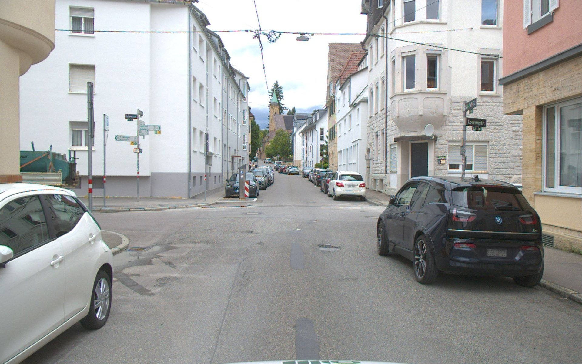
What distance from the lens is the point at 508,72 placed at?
13170mm

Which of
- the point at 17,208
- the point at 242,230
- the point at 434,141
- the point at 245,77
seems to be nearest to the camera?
the point at 17,208

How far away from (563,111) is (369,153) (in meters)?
25.7

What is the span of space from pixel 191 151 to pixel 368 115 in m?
15.5

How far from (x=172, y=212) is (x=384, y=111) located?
54.8 feet

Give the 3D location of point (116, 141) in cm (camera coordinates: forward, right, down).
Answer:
(2283, -835, -168)

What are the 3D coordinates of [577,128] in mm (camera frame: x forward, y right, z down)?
(10688, 6154, -1054)

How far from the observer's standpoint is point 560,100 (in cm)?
1086

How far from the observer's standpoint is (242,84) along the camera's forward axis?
5866cm

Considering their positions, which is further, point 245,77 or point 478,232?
point 245,77

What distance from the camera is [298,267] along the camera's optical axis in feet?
26.9

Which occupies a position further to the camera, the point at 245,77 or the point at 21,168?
the point at 245,77

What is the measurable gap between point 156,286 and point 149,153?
19777 millimetres

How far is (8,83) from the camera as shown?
9.58 m

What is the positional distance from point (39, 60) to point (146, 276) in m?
6.04

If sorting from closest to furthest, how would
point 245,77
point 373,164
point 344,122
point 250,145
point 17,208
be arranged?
1. point 17,208
2. point 373,164
3. point 344,122
4. point 245,77
5. point 250,145

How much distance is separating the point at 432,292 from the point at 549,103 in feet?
23.1

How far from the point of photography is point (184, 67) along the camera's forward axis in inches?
1027

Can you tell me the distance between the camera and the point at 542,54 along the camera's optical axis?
11392 mm

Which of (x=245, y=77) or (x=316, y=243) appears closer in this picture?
(x=316, y=243)

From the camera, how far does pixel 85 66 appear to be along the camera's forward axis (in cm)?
2505

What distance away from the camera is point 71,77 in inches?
985

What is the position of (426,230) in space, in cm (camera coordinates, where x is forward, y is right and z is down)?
(748, 200, 75)
